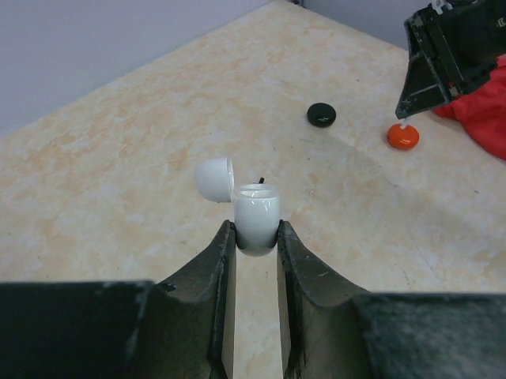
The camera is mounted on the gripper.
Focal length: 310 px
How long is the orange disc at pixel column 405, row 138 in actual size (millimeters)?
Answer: I'd guess 48 mm.
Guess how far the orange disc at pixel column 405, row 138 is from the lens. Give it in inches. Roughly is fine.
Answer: I'd say 19 in.
